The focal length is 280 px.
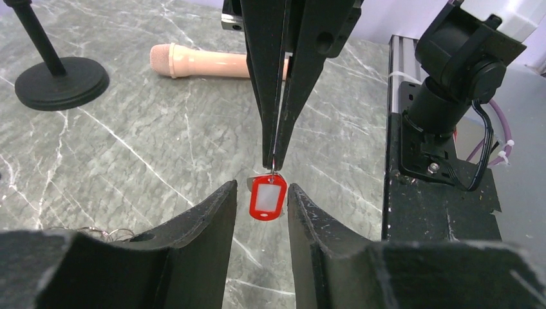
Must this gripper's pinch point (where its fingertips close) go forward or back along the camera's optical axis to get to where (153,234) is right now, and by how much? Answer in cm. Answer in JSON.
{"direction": "back", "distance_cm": 7.1}

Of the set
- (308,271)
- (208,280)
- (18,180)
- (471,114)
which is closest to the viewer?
(308,271)

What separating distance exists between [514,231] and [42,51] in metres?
0.58

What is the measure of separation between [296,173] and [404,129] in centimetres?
16.7

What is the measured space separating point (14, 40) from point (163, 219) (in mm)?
448

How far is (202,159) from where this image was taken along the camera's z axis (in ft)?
1.06

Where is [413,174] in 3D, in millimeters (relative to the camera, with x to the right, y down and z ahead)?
(166, 21, 324)

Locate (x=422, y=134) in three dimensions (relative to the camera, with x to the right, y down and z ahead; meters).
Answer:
(0.197, -0.029, 0.363)

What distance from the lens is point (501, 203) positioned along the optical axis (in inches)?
12.24

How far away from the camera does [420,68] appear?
0.50 meters

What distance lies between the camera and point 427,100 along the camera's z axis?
0.34 meters

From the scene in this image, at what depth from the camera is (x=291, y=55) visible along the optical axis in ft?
0.43

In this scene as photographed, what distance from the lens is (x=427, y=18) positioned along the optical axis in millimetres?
553

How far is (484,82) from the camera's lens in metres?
0.28

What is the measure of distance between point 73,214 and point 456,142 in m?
0.46

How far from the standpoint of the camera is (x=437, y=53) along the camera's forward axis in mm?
296

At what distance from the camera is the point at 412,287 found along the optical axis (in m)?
0.03

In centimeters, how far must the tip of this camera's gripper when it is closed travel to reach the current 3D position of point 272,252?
12.9

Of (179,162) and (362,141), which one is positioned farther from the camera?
(362,141)

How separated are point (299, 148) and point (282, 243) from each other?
0.414 feet

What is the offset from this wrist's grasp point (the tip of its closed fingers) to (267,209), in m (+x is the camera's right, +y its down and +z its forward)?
(0.003, 0.017, 0.032)

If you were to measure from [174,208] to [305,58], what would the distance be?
0.21 meters

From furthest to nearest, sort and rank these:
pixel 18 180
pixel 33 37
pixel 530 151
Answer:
pixel 530 151
pixel 33 37
pixel 18 180

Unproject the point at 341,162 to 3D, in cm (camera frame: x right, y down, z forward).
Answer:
(8.4, 0.8, 33.7)

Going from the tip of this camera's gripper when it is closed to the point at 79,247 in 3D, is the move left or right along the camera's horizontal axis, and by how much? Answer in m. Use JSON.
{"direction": "left", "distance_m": 0.018}

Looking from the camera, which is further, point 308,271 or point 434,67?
point 434,67

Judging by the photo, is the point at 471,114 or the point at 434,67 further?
the point at 471,114
